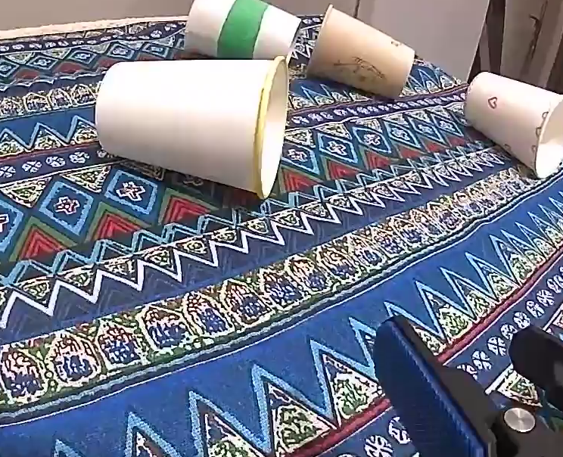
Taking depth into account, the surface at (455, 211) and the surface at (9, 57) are 37.7 centimetres apart.
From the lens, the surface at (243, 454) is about 13.9 centimetres away.
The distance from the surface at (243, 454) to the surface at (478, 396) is 8.3 centimetres.
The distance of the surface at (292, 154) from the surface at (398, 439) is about 19.0 centimetres.
